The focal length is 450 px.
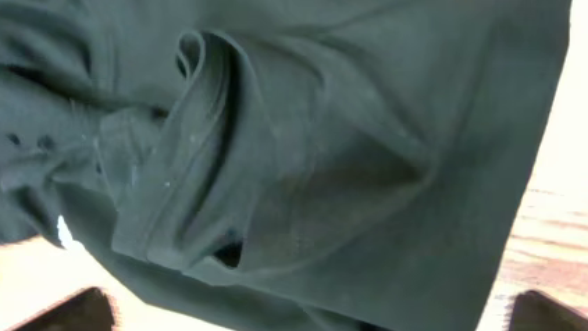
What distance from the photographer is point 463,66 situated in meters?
0.196

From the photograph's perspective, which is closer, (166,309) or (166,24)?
(166,24)

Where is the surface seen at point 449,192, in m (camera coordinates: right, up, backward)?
(0.071, -0.012, -0.205)

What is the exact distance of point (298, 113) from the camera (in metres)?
0.209

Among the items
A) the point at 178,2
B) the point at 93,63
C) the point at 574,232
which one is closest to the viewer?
the point at 574,232

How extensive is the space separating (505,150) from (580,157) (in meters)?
0.031

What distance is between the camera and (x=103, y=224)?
27.1 centimetres

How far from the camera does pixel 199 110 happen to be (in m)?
0.212

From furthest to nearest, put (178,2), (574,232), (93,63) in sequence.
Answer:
(93,63), (178,2), (574,232)

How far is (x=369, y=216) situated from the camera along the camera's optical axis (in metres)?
0.206

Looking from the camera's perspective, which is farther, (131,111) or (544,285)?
(131,111)

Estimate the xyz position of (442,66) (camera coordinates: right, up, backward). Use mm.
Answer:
(67, 45, -198)

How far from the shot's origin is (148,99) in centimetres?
25.0

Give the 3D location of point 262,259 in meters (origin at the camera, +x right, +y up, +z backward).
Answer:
(-0.014, -0.043, -0.209)

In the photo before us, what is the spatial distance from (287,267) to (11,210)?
196mm

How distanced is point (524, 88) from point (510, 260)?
0.262ft

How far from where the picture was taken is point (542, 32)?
18.6 cm

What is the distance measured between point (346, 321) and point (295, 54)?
0.427ft

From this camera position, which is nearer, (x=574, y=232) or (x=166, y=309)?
(x=574, y=232)

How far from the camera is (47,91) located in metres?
0.265

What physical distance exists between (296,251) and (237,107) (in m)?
0.072

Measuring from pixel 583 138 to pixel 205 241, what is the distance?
174 mm

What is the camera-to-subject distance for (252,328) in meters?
0.252
